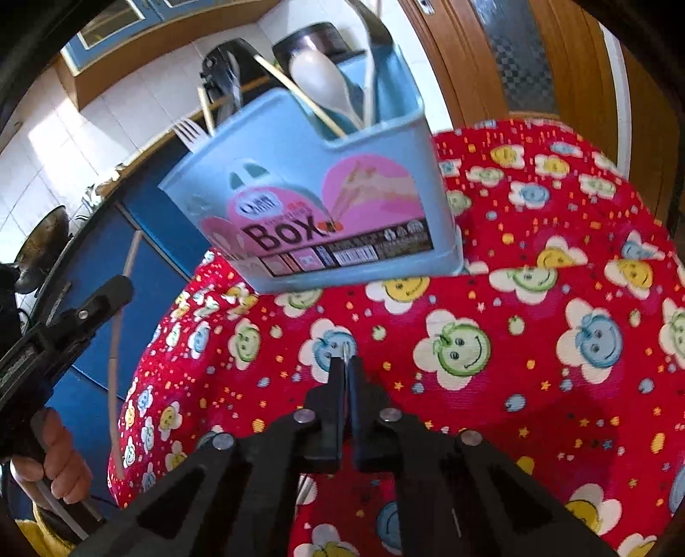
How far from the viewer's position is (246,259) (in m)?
0.194

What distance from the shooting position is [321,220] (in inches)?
5.56

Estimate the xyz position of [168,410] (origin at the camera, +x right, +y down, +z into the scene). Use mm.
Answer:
(-166, 107, 191)

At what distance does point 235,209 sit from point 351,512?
0.179 m

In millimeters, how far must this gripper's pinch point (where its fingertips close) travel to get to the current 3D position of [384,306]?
44

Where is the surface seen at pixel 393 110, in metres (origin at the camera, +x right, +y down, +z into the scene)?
(0.030, -0.112, 0.126)

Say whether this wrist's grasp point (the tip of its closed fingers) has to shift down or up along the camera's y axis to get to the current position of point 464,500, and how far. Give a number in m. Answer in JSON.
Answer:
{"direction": "down", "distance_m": 0.017}

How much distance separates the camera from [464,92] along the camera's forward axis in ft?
2.697

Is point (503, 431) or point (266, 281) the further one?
point (266, 281)

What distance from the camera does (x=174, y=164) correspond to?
47.4 cm

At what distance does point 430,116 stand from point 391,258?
131.3cm

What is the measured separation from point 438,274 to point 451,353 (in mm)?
58

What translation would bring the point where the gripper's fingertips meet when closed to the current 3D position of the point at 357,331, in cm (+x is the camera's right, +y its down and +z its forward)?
(0.7, -1.7, 2.4)

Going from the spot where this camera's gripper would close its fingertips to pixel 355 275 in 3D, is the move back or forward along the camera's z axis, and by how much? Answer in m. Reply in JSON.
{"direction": "forward", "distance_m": 0.043}

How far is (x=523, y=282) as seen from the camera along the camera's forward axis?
112 mm

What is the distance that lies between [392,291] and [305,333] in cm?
6.2

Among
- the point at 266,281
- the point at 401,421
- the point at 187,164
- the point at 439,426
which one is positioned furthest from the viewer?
the point at 266,281

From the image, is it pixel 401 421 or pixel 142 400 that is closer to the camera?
pixel 401 421

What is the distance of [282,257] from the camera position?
177 mm

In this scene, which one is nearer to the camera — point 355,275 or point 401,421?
point 401,421

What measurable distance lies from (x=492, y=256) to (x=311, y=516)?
0.186 metres

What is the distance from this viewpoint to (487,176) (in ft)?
0.666

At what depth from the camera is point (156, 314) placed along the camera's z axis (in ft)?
1.735

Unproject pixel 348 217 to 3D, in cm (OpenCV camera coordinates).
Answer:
(0.3, -4.3, 13.7)

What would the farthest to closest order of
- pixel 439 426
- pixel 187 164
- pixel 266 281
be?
pixel 266 281 → pixel 187 164 → pixel 439 426

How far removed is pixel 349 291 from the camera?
0.169 metres

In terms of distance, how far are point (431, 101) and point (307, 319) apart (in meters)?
1.323
